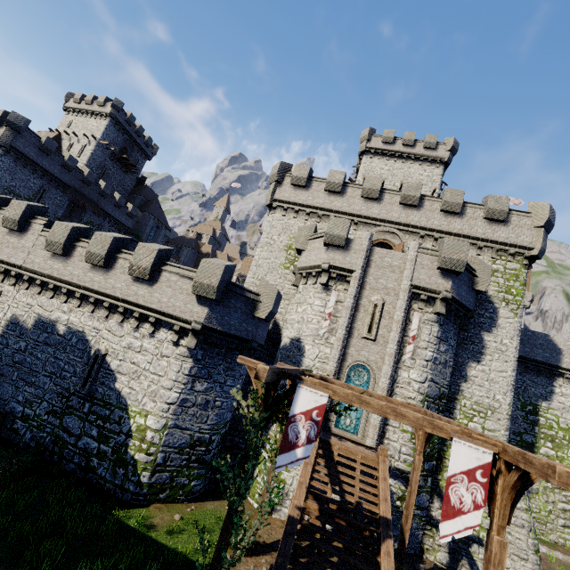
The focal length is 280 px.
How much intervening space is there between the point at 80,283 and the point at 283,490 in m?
16.0

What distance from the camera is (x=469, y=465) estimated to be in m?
6.30

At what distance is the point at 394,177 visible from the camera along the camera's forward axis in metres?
35.5

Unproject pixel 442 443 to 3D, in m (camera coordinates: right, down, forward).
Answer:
(9.66, 9.72, 17.52)

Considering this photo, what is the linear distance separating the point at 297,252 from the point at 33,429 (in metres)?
18.3

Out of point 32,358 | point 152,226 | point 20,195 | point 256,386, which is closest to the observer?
point 256,386

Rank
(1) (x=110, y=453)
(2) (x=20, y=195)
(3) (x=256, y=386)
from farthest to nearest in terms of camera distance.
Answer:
(2) (x=20, y=195)
(1) (x=110, y=453)
(3) (x=256, y=386)

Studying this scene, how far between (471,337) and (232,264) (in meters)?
16.6

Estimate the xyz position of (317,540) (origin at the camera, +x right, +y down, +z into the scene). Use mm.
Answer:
(1029, 8079, 9023)

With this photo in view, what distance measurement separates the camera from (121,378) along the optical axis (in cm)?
1452

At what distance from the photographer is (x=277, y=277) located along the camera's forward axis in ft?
74.5

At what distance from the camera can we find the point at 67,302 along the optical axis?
1636 cm

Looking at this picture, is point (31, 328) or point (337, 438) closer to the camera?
point (337, 438)

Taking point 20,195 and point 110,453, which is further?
point 20,195

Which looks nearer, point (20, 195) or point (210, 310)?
point (210, 310)

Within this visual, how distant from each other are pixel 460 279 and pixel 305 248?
10134 mm

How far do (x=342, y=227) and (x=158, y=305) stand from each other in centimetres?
1181

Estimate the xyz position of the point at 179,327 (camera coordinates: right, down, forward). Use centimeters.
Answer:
(-534, 214, 1443)

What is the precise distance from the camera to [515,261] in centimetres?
2017

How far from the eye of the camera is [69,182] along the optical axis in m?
37.4

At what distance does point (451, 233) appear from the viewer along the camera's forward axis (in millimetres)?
21094

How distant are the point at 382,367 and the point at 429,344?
3087 mm

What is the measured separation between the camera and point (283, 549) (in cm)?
841
